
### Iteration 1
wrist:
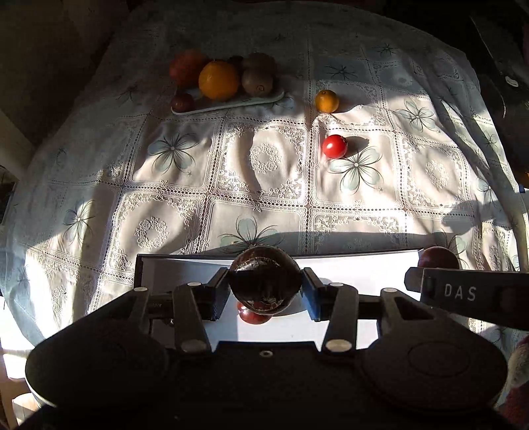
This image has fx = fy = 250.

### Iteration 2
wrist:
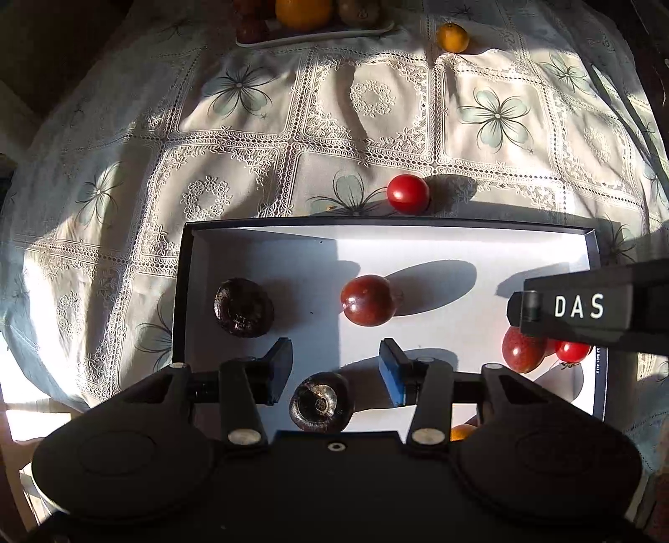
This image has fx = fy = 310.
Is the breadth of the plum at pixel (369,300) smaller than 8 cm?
yes
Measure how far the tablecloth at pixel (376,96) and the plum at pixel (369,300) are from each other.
20.3 cm
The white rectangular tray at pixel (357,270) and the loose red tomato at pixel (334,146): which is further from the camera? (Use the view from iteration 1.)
the loose red tomato
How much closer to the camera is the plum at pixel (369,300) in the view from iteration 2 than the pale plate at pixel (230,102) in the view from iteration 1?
16.6 cm
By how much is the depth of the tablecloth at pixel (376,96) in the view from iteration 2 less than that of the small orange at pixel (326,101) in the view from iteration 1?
6.9 cm
